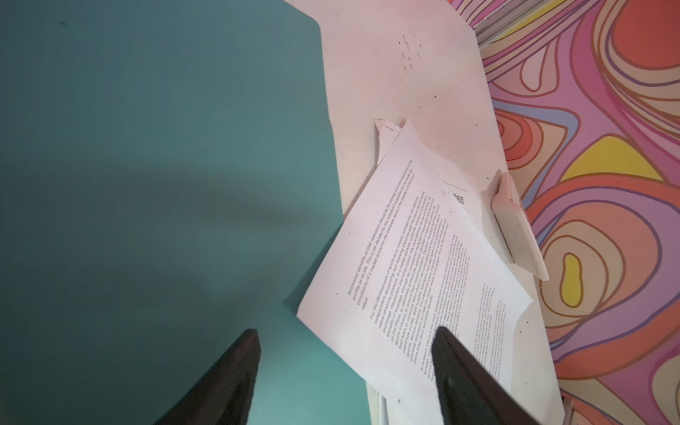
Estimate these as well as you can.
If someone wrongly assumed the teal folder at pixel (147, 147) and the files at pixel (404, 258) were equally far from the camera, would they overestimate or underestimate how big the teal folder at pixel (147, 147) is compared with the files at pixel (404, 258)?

Overestimate

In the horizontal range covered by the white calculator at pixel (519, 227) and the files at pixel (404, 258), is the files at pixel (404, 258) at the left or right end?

Left

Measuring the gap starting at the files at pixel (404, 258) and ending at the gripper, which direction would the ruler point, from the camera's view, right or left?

Left

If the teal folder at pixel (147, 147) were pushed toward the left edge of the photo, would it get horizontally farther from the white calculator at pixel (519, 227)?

Yes

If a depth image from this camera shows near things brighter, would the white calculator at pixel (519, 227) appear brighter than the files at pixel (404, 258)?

No

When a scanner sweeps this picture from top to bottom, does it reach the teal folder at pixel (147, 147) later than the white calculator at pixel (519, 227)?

No

